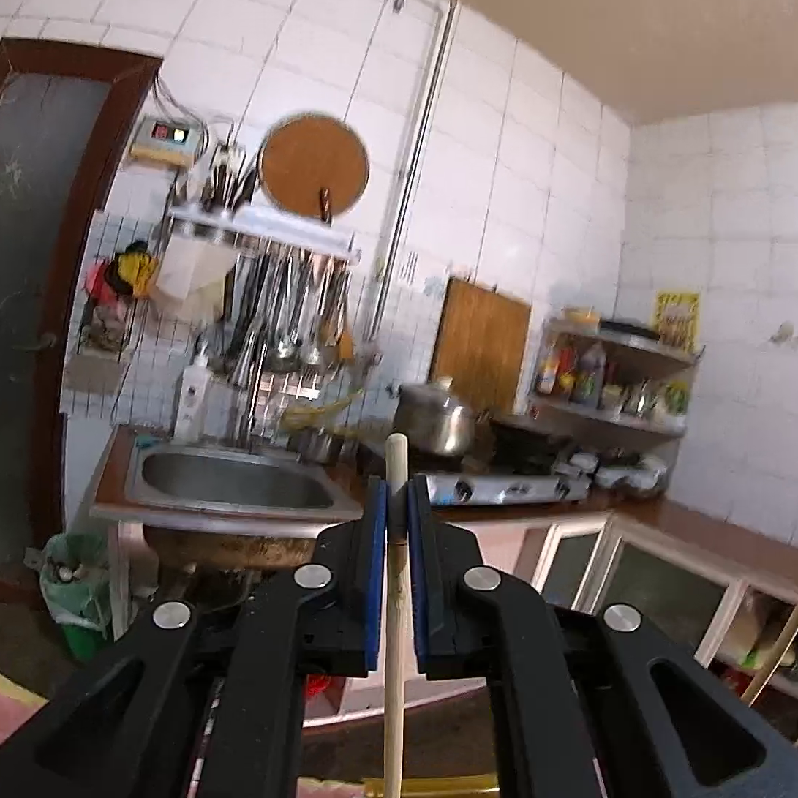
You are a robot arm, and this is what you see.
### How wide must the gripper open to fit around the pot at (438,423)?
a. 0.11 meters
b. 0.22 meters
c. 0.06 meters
b

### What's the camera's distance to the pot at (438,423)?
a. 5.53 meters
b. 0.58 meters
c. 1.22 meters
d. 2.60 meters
c

